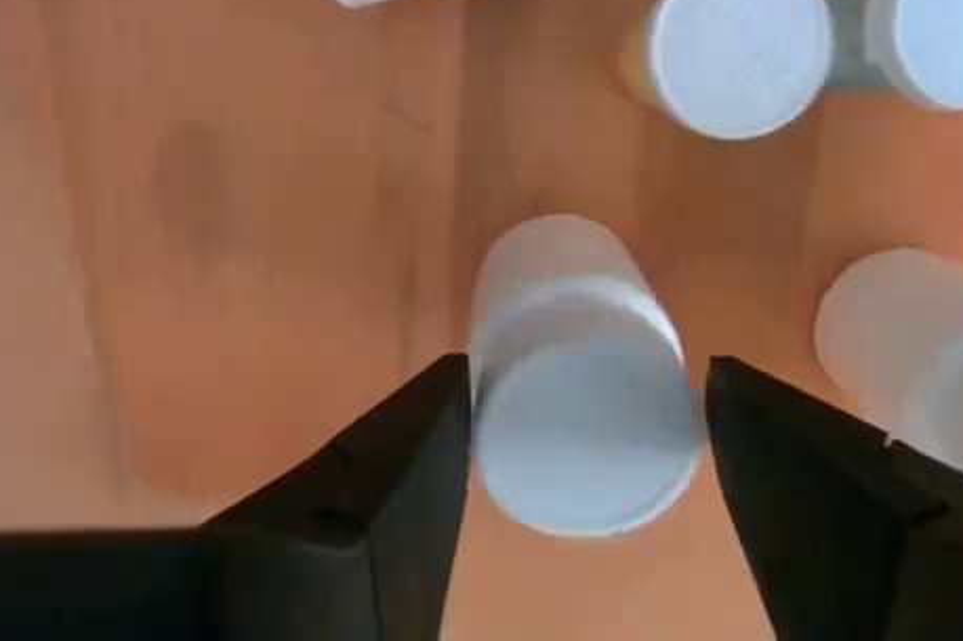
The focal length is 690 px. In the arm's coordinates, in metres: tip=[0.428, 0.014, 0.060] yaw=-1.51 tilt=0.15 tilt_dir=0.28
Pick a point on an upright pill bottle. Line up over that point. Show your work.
Upright pill bottle: at (570, 385)
Going straight down, the gripper lands at: (601, 382)
Error right in the picture ≈ -0.006 m
Error up in the picture ≈ 0.005 m
Picture right, in the arm's axes = (cos(yaw), sin(yaw)) = (cos(-1.51), sin(-1.51)) = (0.061, -0.998)
Picture up, in the arm's axes = (-sin(yaw), cos(yaw)) = (0.998, 0.061)
Move = error right × picture right + error up × picture up = -0.006 × (0.061, -0.998) + 0.005 × (0.998, 0.061) = (0.005, 0.006) m
Target = tip + move = (0.428, 0.014) + (0.005, 0.006) = (0.433, 0.020) m
Distance to move = √(0.005² + 0.006²) = 0.008 m
Lined up already (within 0.02 m)? 0.008 < 0.02, so yes
